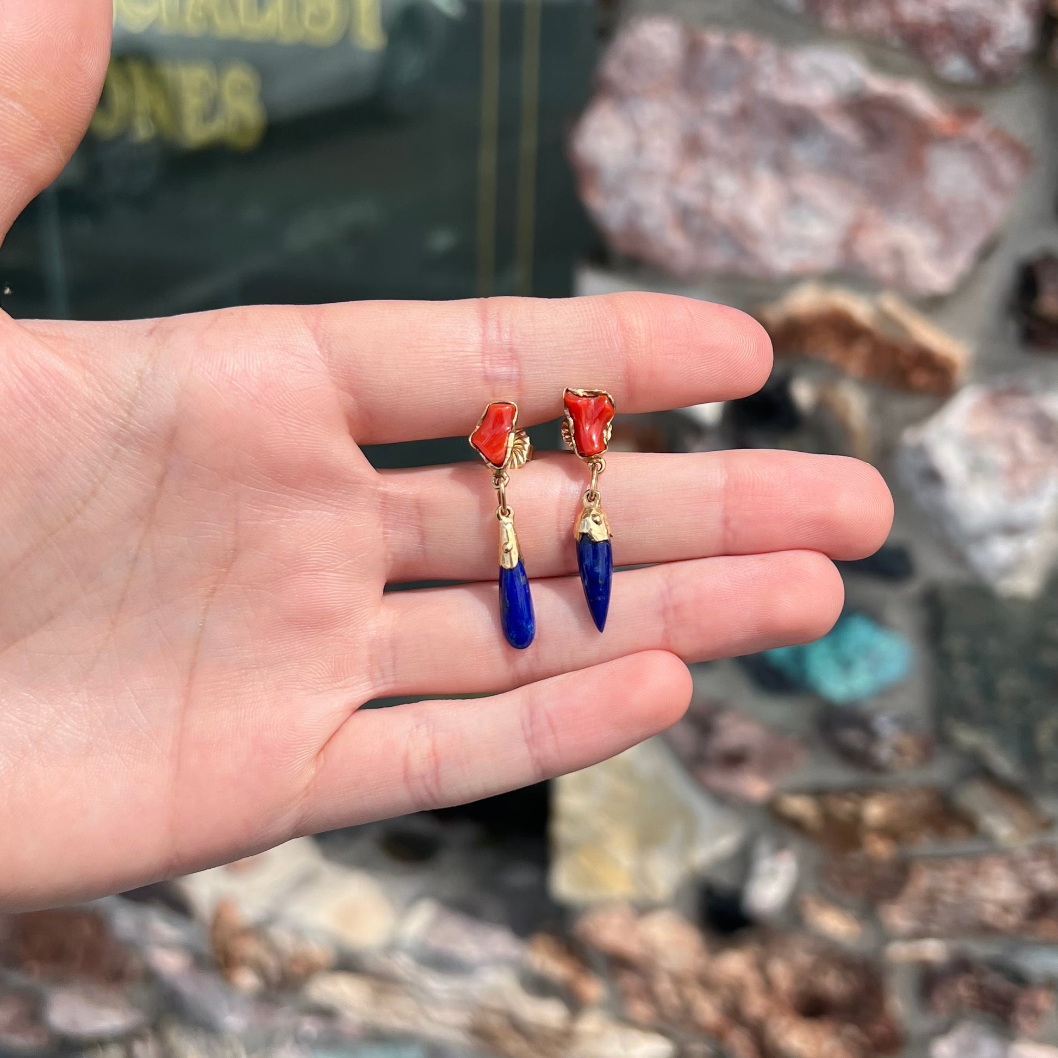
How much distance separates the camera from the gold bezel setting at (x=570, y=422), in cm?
22.0 cm

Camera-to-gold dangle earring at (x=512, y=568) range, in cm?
22.2 cm

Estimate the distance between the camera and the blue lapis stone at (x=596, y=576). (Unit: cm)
22.1 cm

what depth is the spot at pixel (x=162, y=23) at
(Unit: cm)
25.9 cm

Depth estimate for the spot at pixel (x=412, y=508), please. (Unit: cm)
22.6 cm

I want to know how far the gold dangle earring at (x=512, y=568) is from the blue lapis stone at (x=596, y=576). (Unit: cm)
1.2 cm

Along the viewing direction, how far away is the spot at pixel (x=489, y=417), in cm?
21.8 cm

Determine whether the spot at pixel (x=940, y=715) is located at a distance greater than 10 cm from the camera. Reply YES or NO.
YES

